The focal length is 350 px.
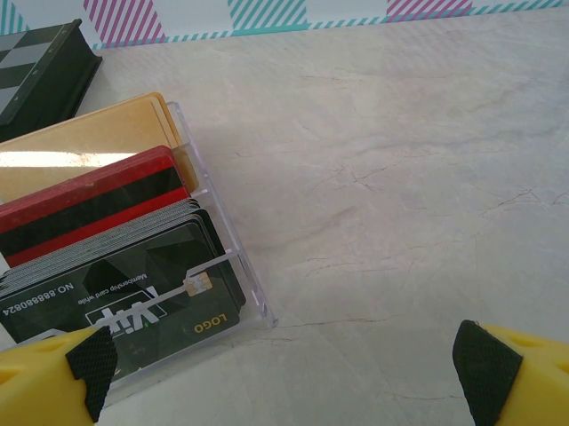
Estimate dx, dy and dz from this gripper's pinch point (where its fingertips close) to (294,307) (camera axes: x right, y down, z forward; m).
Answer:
(0.006, 0.012, 0.083)

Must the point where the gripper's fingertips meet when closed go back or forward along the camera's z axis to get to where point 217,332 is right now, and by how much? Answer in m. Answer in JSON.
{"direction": "forward", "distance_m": 0.070}

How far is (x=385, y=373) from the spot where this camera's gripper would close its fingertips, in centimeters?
8.0

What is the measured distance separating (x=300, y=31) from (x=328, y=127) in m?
0.173

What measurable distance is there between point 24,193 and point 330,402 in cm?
17.3

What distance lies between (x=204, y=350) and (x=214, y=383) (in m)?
0.017

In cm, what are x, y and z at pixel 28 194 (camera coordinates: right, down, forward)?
(-11.7, -0.9, 16.1)

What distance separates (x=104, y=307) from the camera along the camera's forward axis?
14.4 centimetres

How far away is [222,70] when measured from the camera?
13.40 inches

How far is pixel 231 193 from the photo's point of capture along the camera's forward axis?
0.232m

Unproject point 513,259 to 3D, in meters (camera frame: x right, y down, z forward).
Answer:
(0.118, 0.023, 0.175)

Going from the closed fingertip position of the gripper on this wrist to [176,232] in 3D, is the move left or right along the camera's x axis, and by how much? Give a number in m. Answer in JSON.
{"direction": "left", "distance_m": 0.045}

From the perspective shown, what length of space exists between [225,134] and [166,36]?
0.754 feet

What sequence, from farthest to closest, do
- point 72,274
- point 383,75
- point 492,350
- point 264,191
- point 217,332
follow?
point 383,75
point 264,191
point 217,332
point 72,274
point 492,350

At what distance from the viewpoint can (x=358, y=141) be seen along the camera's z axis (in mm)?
247

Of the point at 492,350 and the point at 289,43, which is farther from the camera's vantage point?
the point at 289,43

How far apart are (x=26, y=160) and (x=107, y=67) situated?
25.5 cm

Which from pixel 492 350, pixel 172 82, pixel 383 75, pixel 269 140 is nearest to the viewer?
pixel 492 350

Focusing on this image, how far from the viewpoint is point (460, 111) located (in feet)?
0.830

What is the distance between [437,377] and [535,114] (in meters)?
0.201

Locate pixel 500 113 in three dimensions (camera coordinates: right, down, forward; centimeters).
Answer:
(15.6, -7.2, 24.6)

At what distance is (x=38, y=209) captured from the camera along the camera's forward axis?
0.156 metres

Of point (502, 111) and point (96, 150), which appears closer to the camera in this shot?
point (96, 150)

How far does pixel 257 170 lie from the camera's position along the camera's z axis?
0.241 meters

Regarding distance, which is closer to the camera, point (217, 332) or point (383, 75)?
point (217, 332)

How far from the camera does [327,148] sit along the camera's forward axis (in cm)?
24.7

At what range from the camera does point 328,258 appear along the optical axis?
0.625 ft
